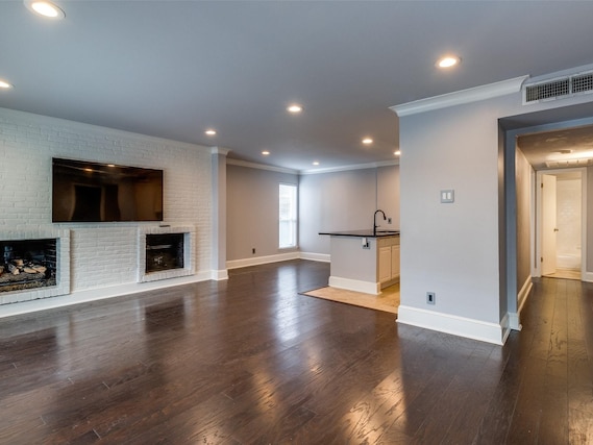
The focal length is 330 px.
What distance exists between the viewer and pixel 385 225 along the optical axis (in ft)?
25.7

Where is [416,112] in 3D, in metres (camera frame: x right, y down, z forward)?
(1.31, -1.21, 3.60)

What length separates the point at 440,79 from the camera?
2.98 metres

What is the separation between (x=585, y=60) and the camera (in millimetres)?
2626

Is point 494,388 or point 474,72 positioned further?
point 474,72

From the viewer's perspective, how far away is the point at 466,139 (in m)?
3.30

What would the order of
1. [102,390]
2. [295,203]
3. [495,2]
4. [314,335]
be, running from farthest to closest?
[295,203] → [314,335] → [102,390] → [495,2]

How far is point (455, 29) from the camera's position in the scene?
220 cm

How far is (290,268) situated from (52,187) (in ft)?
15.7

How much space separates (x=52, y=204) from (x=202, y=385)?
3473 millimetres

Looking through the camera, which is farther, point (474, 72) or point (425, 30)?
point (474, 72)

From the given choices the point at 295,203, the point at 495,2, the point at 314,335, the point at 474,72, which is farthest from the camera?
the point at 295,203

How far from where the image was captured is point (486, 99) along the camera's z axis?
10.5 feet

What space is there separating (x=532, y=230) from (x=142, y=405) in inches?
271

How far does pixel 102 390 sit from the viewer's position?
7.49ft

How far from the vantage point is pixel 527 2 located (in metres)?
1.92

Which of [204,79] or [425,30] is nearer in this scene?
[425,30]

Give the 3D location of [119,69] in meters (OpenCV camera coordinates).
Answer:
(-1.53, -1.32, 2.80)

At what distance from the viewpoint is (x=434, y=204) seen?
350 centimetres

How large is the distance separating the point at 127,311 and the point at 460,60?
4520 mm

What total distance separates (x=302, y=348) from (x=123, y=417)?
152 centimetres

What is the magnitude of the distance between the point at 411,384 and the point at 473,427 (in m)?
0.52

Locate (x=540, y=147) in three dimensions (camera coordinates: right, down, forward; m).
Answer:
(3.25, -1.00, 4.42)
